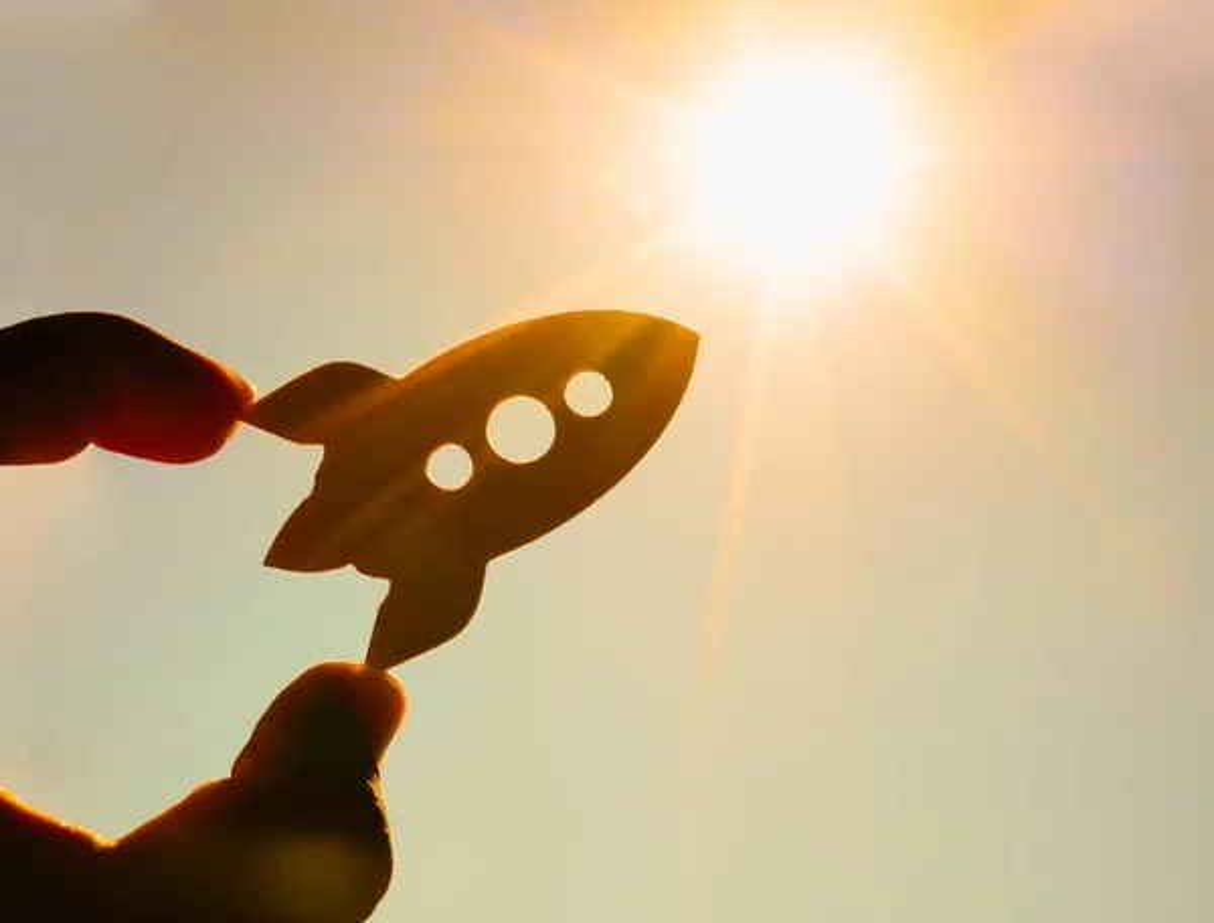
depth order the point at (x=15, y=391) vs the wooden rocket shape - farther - the wooden rocket shape
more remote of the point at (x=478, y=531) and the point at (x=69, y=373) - the point at (x=478, y=531)
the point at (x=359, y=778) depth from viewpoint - 5.6 inches
